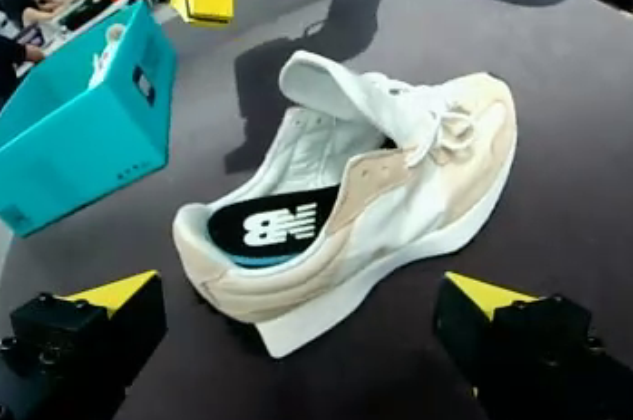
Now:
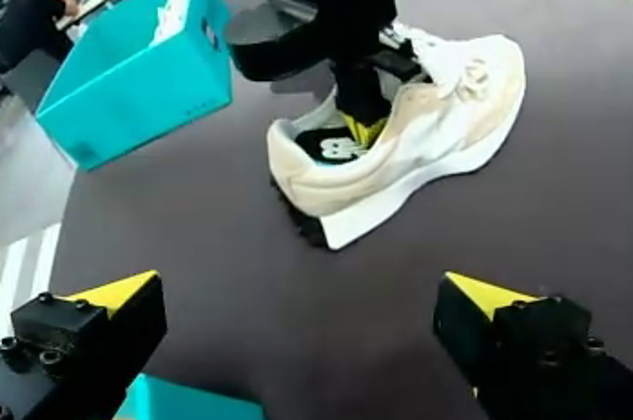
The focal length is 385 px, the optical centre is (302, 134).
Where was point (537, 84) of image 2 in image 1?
[530, 133]
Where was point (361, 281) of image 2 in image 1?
[313, 399]
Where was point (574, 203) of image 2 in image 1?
[586, 283]
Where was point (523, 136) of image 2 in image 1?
[516, 199]
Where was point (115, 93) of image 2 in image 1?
[39, 153]
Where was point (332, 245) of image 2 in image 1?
[276, 355]
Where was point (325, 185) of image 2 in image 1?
[254, 291]
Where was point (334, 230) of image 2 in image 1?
[277, 339]
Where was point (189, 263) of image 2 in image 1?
hidden
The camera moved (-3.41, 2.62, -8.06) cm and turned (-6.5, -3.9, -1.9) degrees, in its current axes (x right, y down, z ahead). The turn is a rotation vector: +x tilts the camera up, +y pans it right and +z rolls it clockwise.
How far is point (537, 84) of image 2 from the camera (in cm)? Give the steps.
Same point in image 1: (530, 133)
Lens distortion: too large to triangulate
Estimated depth ≈ 37.4 cm
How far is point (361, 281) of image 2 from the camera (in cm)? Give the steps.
Same point in image 1: (313, 399)
Lens distortion: too large to triangulate
Estimated depth ≈ 31.1 cm
